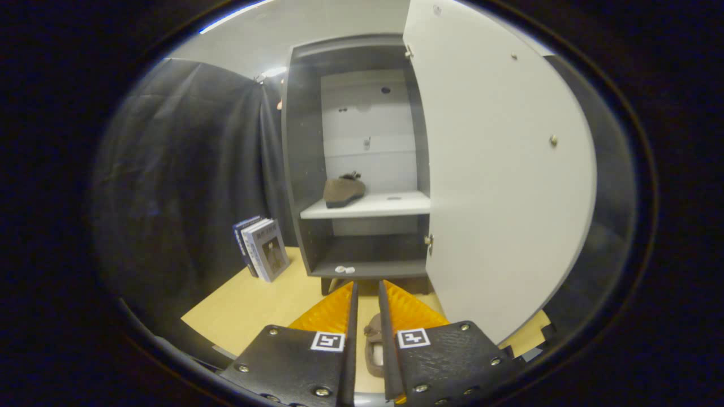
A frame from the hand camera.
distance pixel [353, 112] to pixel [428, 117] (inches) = 15.3
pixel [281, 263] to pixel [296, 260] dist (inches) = 4.5
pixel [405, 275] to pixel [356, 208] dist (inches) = 9.6
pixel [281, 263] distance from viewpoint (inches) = 27.7
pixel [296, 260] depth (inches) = 32.0
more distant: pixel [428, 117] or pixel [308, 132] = pixel [308, 132]
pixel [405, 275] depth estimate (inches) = 18.5
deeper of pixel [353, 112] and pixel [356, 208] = pixel [353, 112]
